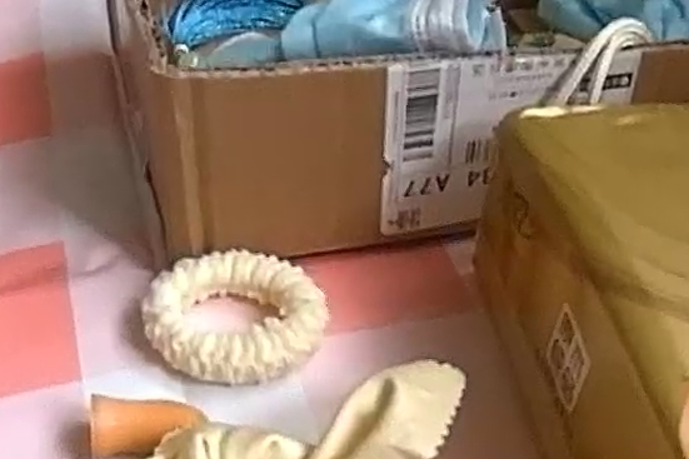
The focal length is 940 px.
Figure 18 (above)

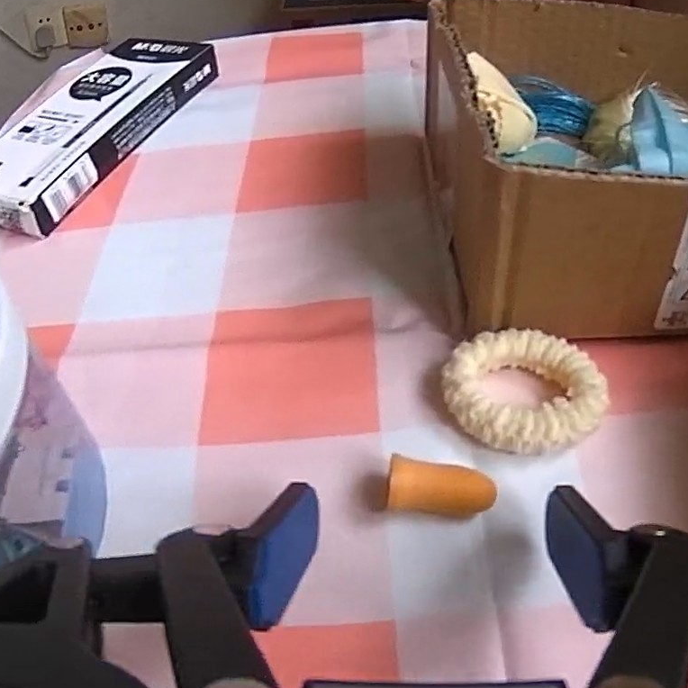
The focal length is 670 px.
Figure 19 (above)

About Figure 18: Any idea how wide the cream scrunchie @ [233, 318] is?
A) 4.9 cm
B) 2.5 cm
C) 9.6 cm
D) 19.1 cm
A)

